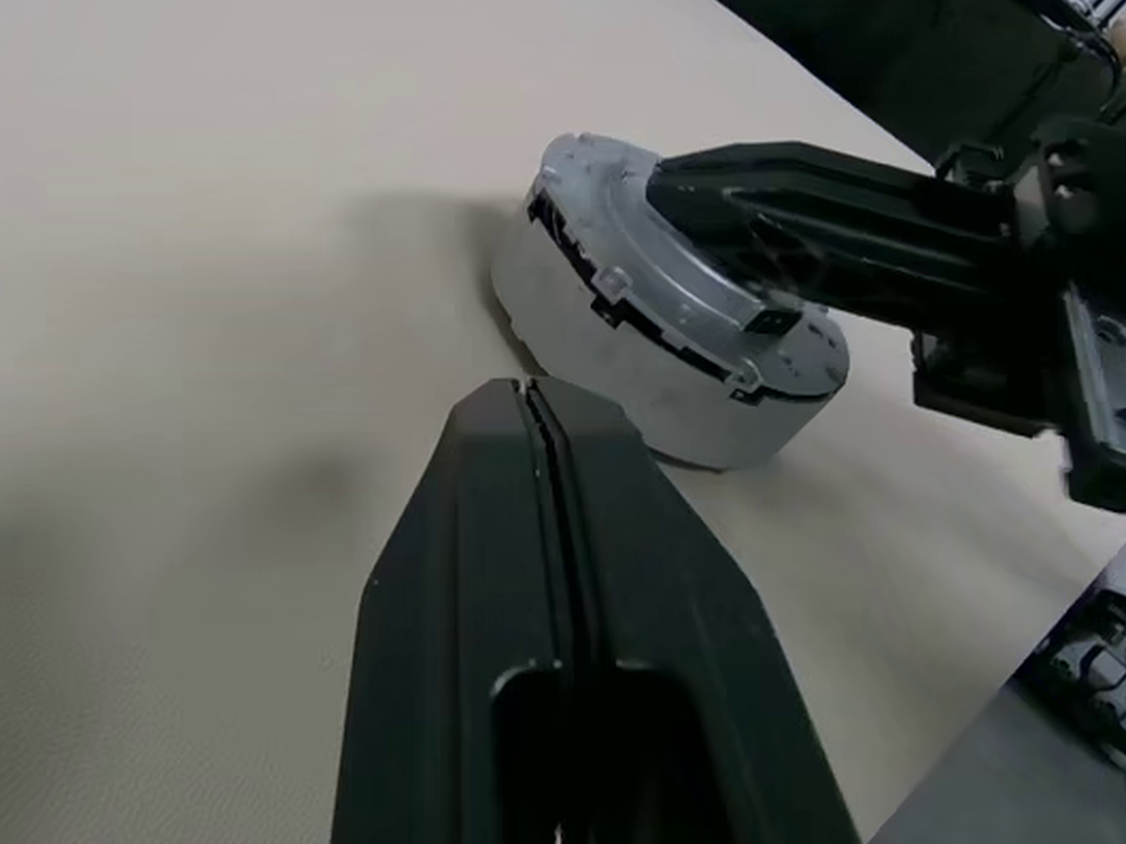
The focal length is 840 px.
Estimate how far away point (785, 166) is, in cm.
17.6
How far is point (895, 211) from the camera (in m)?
0.169
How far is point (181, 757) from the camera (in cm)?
11.3
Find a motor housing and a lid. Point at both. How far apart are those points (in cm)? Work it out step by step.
Motor housing: at (627, 366), depth ≈ 19.2 cm
Lid: at (668, 268), depth ≈ 18.5 cm
Offset across the image ≈ 2.3 cm
Depth offset = 19.2 - 18.5 = 0.7 cm
Distance = √(offset across the image² + depth offset²) = √(2.3² + 0.7²) = 2.4 cm
